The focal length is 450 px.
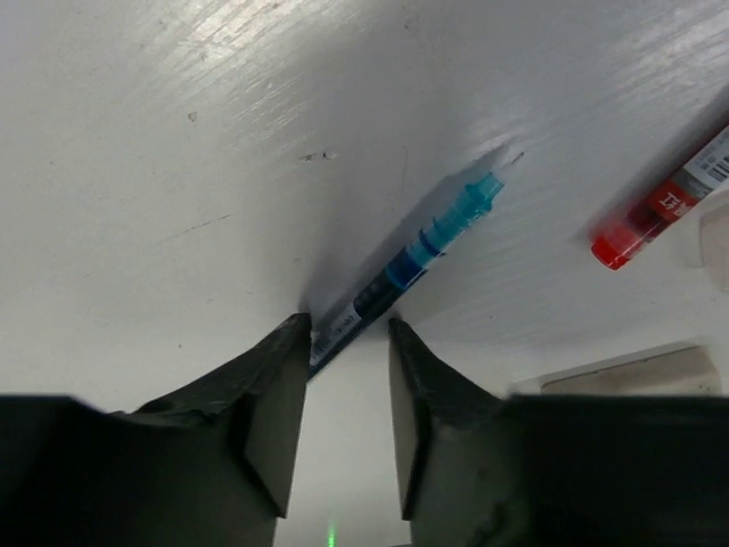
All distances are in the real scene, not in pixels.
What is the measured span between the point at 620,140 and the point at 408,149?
0.163 feet

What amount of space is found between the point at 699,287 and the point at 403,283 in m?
0.087

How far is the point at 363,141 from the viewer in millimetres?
110

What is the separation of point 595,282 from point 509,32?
7.6 centimetres

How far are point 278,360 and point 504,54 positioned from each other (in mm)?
83

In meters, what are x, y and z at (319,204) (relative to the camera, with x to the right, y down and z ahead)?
(-0.012, -0.020, 0.122)

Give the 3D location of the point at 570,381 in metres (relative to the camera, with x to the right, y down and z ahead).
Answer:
(0.074, 0.037, 0.159)

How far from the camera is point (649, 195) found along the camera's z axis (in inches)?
4.29

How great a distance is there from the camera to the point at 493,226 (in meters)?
0.122

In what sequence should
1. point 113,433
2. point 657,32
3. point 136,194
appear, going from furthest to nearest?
point 136,194
point 657,32
point 113,433

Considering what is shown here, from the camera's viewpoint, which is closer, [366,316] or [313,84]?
[313,84]

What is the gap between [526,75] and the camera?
97mm

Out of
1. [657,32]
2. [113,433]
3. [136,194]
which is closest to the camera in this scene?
[113,433]

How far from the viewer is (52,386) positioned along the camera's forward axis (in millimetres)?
192

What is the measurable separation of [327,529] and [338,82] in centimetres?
26.0

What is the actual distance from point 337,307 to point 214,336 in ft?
0.162

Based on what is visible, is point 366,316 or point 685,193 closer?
point 685,193

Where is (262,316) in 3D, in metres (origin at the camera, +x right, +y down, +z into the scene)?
(-0.035, 0.013, 0.153)

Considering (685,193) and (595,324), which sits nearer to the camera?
(685,193)

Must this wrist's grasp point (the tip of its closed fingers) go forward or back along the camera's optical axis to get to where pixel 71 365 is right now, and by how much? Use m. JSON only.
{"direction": "forward", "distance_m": 0.031}

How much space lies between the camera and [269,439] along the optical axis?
8.8 centimetres

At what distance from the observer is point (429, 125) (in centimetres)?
10.6

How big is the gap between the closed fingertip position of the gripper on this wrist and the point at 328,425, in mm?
66

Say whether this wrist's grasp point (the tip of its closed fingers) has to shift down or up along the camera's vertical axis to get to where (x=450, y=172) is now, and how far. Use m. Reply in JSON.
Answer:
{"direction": "up", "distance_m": 0.043}

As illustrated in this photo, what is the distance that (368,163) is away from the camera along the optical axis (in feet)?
0.372

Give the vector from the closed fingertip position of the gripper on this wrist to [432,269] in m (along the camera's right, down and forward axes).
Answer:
(0.026, -0.019, -0.016)

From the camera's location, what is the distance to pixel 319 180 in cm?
11.8
